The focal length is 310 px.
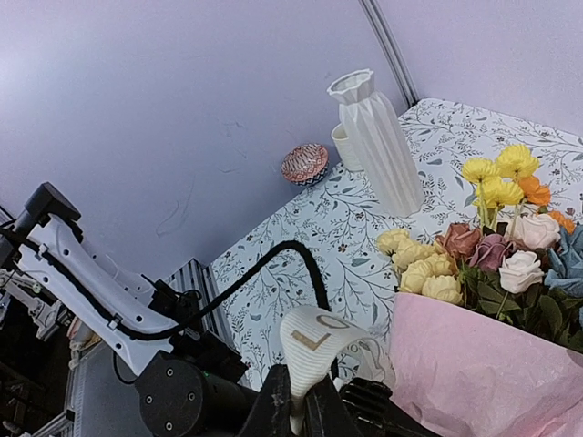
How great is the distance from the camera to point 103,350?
0.687 metres

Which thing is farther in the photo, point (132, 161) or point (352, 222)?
point (132, 161)

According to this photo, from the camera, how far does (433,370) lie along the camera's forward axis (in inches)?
8.77

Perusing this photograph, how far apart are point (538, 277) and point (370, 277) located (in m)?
0.263

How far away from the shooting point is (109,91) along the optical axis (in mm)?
534

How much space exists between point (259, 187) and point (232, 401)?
606 mm

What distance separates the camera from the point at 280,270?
0.568 m

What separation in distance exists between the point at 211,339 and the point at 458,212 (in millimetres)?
398

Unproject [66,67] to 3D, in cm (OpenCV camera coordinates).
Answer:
(-47.1, -30.8, 47.3)

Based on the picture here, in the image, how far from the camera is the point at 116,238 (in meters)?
0.673

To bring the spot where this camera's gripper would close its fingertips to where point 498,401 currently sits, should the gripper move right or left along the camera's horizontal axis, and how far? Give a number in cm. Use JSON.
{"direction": "right", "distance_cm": 16.0}

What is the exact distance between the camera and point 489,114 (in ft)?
1.812

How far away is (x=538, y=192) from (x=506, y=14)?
311 mm

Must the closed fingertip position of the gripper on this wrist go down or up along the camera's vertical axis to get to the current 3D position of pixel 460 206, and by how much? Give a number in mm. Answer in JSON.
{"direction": "up", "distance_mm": 69}

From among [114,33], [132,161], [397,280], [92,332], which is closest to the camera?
[397,280]

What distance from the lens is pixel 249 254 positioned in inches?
25.74

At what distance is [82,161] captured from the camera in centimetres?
57.1

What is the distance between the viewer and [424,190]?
0.490 metres

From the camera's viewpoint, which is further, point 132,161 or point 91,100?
point 132,161

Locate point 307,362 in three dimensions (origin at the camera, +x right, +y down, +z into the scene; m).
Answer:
(0.004, 0.040, 0.079)

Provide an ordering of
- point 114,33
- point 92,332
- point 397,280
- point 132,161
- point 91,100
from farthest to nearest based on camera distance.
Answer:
point 92,332
point 132,161
point 91,100
point 114,33
point 397,280

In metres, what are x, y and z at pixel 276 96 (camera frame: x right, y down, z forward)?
(-0.037, -0.275, 0.674)

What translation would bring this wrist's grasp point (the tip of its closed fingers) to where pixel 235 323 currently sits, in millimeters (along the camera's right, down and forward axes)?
(-104, 140, 435)

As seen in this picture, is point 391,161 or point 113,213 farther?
point 113,213

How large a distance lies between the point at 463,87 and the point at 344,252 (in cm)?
47.0

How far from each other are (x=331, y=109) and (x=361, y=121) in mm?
367

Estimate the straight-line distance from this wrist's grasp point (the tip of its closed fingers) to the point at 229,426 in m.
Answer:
0.130
